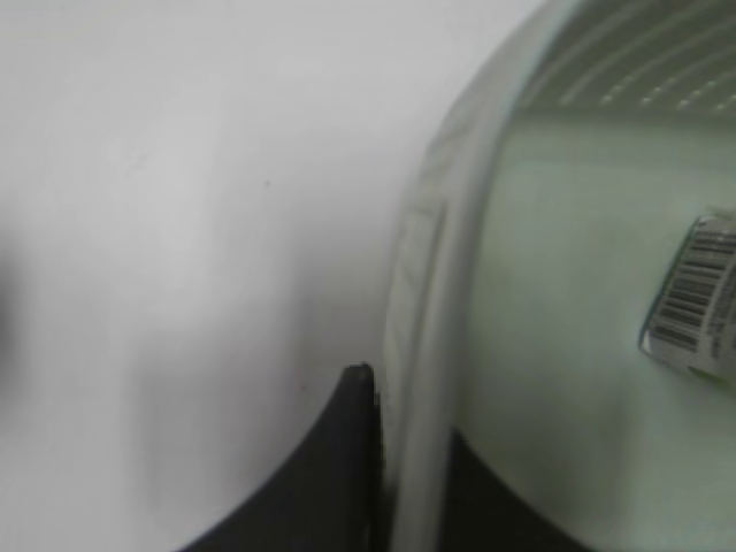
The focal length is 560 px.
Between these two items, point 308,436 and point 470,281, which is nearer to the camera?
point 308,436

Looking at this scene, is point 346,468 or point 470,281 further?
point 470,281

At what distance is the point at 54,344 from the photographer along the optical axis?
190mm

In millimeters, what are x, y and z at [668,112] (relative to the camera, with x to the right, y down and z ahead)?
(103, -51, 197)

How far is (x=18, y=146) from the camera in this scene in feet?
0.618

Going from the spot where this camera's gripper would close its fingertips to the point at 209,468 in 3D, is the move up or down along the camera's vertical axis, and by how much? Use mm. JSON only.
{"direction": "down", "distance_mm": 40}

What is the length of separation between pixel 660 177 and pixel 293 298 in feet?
0.445

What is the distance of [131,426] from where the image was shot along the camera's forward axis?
19.3 centimetres

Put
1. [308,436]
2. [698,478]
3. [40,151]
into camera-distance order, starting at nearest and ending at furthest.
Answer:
1. [308,436]
2. [40,151]
3. [698,478]

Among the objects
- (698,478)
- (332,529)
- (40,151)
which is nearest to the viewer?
(332,529)

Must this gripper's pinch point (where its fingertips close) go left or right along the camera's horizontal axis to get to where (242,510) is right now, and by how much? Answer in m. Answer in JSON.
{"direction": "left", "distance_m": 0.018}

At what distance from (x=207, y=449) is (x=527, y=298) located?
0.123m

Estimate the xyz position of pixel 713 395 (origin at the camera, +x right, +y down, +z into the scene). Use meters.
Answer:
(0.125, 0.049, 0.208)

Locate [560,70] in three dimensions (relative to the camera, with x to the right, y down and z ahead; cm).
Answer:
(6.0, -6.0, 18.1)

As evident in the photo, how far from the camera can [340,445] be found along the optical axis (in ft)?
0.281

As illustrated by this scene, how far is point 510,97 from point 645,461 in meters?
0.140

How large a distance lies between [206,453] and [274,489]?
135 millimetres

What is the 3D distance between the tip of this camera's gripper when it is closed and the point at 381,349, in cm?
8.2

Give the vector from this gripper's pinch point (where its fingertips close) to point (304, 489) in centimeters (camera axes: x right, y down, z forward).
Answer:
(-1.1, -0.2, -4.6)

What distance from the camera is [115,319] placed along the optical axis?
0.631 ft

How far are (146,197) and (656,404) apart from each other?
19.5 cm

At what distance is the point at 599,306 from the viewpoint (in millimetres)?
201

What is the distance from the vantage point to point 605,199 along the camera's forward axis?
19.8 cm

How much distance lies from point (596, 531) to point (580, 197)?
0.400ft

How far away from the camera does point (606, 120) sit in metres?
0.195

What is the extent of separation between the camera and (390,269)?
202 mm

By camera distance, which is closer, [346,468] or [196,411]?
[346,468]
